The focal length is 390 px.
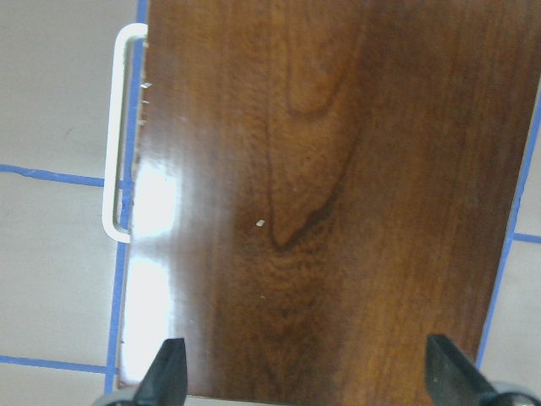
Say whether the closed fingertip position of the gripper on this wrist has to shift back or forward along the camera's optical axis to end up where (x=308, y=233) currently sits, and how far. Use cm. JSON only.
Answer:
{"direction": "forward", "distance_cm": 10.7}

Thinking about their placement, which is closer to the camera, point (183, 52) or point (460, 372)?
point (460, 372)

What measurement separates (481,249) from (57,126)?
0.444 meters

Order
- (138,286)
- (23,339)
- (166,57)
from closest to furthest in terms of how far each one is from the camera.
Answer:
(166,57) → (138,286) → (23,339)

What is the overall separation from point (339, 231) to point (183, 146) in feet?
0.388

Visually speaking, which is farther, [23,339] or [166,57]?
[23,339]

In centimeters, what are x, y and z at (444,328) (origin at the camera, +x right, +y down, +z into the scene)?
(12.5, 9.1, 28.6)

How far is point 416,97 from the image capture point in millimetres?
258

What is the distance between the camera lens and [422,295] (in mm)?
281

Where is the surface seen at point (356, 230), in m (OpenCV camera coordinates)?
(0.057, 0.018, 0.269)

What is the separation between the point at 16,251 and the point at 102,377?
0.189 metres

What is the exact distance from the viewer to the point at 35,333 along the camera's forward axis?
18.94 inches

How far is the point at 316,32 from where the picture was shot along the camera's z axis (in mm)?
247

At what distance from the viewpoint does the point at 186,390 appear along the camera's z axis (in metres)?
0.148

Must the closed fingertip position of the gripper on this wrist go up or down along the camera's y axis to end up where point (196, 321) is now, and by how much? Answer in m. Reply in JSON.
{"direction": "down", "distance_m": 0.024}

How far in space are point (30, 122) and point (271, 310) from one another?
0.362 metres

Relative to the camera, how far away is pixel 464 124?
0.263m

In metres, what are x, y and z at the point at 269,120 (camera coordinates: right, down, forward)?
(-0.002, -0.054, 0.253)

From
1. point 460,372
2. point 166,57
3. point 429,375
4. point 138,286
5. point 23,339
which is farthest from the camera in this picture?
point 23,339

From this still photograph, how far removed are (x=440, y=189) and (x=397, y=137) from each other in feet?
0.157

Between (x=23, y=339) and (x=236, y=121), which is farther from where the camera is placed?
(x=23, y=339)

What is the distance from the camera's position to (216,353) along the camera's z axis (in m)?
0.277

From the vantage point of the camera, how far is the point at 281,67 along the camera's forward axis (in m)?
0.248

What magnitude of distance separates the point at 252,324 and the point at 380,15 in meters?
0.221

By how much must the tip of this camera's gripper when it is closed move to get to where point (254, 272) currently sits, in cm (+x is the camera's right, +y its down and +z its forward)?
(-2.5, -1.1, 10.8)

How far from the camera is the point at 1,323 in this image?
476mm

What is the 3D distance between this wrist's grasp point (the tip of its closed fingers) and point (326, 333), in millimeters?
128
